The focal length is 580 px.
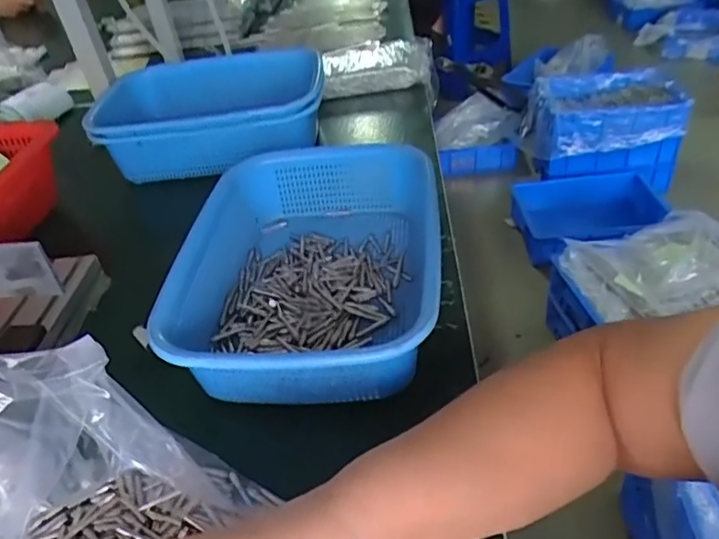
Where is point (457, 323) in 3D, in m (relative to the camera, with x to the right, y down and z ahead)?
(0.081, 0.045, 0.477)

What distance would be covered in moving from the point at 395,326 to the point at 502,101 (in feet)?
7.787

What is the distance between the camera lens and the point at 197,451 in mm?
384

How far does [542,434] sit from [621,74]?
1.905 m

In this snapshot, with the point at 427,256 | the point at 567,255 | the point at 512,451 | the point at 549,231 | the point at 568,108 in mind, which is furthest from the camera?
the point at 568,108

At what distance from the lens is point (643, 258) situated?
4.232 ft

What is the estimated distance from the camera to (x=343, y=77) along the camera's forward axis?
0.923 m

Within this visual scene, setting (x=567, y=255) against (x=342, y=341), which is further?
(x=567, y=255)

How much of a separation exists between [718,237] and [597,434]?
1183 mm

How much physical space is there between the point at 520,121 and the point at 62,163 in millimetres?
1846

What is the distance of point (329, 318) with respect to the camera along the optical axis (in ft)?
1.578

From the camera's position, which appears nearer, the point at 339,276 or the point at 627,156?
the point at 339,276

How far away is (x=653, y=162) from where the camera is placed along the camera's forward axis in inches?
69.19

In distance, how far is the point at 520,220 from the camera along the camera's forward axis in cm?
187.1

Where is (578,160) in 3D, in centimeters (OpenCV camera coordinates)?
(70.3, -35.0, 184.8)

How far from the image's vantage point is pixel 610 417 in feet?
1.087

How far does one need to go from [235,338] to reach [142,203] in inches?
14.09

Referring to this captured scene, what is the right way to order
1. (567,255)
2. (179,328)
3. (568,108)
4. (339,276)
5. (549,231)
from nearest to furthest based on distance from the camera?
(179,328) → (339,276) → (567,255) → (549,231) → (568,108)

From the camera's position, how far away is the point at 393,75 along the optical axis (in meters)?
0.898

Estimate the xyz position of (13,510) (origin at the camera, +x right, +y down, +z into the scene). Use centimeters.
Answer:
(-18.9, 13.2, 31.4)

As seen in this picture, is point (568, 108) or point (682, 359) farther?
point (568, 108)

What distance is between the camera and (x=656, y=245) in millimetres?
1328

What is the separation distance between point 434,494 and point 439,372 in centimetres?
22.2
